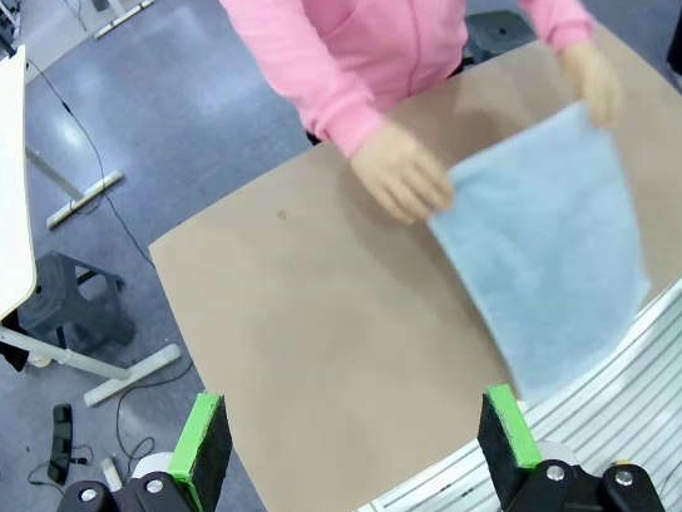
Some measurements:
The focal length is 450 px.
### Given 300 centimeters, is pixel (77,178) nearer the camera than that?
Yes.

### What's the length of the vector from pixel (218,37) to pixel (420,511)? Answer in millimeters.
2608 millimeters.

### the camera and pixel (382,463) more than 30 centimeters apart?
Yes.

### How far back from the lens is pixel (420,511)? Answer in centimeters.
70.6 centimeters.

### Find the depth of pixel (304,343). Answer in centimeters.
72.0 centimeters.

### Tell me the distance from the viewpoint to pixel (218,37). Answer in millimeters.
2432 millimeters.

